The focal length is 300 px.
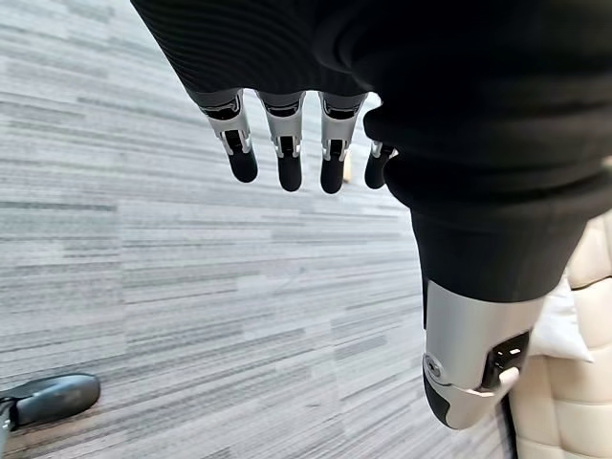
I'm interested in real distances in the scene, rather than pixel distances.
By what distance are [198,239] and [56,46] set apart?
0.441m

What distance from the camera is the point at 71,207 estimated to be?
52.7 cm

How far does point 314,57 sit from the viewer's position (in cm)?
6.9

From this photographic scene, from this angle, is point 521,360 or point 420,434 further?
point 420,434

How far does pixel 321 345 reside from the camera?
2.622ft

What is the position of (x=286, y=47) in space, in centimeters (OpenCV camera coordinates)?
(-0.6, -4.5, 6.8)

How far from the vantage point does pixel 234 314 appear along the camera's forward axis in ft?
2.194

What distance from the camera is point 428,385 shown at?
8.3cm

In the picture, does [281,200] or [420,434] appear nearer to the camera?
[281,200]

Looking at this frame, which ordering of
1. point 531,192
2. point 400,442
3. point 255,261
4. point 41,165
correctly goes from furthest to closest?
point 400,442
point 255,261
point 41,165
point 531,192

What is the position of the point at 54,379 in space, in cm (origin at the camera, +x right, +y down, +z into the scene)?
(-38.6, 19.8, 44.4)

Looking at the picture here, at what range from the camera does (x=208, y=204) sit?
0.671 metres

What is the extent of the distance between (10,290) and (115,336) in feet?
0.547

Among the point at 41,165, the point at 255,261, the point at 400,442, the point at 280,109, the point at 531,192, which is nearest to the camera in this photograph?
the point at 531,192

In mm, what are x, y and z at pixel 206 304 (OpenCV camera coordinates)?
(-227, 123, 633)

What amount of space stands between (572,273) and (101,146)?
1430mm

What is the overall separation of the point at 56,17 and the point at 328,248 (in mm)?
760

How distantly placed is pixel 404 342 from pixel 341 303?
0.990 feet

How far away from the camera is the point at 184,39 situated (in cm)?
7.0

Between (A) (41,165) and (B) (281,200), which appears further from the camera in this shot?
(B) (281,200)

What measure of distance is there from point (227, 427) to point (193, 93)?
68.9 centimetres

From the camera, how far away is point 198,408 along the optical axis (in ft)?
1.944

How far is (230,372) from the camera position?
642 mm
